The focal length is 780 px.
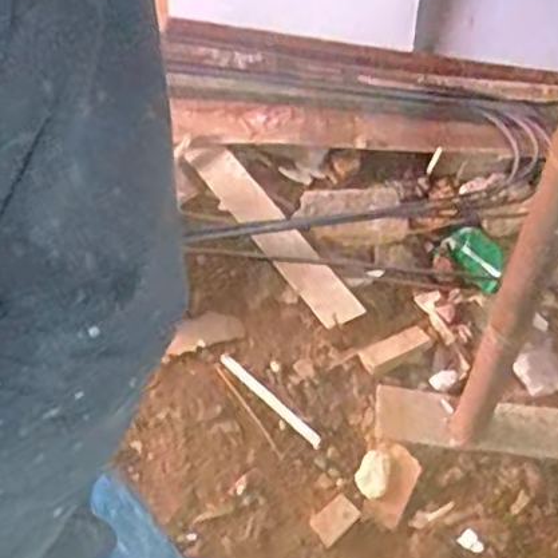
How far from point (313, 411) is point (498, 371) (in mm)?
363

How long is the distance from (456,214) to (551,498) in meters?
0.633

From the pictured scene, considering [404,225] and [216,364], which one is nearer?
[216,364]

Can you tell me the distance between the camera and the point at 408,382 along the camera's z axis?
1.441 metres

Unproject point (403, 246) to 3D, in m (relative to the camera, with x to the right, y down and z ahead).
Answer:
(0.268, -0.069, 1.666)

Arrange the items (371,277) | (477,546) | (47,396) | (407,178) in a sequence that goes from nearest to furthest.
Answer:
(47,396) → (477,546) → (371,277) → (407,178)

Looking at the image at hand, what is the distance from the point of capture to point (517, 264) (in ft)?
3.486

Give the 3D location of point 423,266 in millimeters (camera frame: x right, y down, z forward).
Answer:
(305, -26, 1630)

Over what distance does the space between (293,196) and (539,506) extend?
0.814m

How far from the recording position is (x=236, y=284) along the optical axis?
1.580 meters

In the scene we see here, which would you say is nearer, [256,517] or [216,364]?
[256,517]

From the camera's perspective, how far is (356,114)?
181.7 cm

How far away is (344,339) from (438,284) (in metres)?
0.251

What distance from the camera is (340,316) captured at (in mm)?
1535

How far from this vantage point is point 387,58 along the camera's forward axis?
1.898m

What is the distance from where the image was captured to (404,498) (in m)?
1.323

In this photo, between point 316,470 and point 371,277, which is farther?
point 371,277

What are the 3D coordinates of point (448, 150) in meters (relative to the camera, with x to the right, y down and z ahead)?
(0.394, -0.298, 1.782)

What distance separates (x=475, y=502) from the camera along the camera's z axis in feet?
4.372

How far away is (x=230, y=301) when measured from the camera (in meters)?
1.561

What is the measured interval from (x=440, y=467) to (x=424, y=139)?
790mm

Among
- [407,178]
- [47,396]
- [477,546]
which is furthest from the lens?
[407,178]

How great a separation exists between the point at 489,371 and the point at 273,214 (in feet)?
1.785
